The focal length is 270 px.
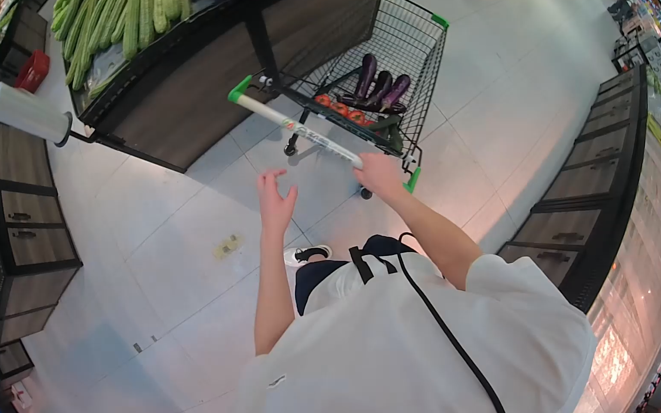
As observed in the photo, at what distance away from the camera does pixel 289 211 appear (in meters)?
0.540

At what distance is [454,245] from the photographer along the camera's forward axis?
428mm

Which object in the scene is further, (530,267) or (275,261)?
(275,261)

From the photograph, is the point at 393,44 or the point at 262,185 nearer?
the point at 262,185

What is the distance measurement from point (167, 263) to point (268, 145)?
96.4 cm

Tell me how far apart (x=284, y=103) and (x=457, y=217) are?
124.7 centimetres

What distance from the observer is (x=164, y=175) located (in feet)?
4.638

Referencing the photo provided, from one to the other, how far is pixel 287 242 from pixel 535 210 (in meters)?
1.722

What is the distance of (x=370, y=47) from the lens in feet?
3.612

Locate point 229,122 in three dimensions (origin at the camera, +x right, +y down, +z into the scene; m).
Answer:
(-0.580, -0.483, 1.396)

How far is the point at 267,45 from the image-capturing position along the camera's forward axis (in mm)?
997

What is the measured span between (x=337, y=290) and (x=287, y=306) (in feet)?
0.381

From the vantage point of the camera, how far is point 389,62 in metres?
1.101

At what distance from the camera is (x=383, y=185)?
1.906 ft

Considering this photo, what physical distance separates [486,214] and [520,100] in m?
0.953

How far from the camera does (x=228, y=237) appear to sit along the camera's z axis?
1474mm

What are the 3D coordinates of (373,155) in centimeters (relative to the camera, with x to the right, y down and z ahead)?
(10.0, -11.6, 59.8)

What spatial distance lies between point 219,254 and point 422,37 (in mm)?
1603

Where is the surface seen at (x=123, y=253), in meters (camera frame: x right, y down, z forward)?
(-1.288, 0.302, 1.260)

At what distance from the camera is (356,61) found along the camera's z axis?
1110 mm

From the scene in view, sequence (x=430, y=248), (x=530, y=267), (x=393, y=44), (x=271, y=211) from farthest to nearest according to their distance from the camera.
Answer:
(x=393, y=44), (x=271, y=211), (x=430, y=248), (x=530, y=267)

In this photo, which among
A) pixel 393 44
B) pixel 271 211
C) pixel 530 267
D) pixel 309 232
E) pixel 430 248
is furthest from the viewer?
pixel 309 232
